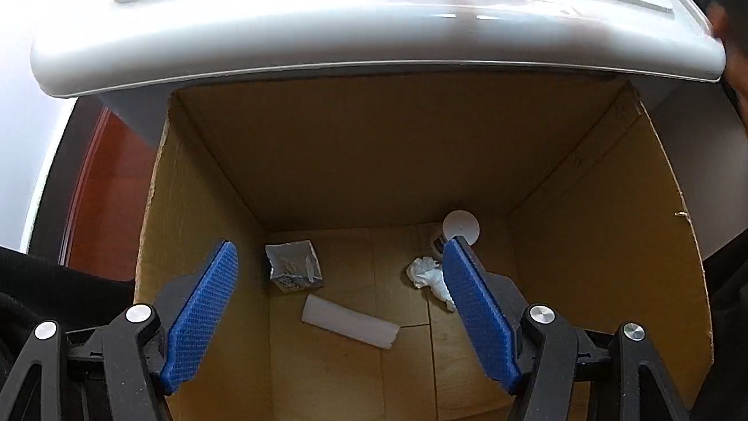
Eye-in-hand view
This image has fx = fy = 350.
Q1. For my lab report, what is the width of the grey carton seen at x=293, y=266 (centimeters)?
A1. Just about 5.8 cm.

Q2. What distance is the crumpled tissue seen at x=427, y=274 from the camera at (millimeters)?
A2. Close to 420 mm.

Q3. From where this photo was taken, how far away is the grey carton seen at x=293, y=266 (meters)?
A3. 0.386 m, roughly.

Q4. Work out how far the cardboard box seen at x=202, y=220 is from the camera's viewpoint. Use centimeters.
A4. It's about 25.3 cm away.

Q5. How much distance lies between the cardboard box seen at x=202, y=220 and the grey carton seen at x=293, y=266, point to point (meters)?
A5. It comes to 0.161 m.

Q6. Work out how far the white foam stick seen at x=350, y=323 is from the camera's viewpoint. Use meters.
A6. Close to 0.406 m.

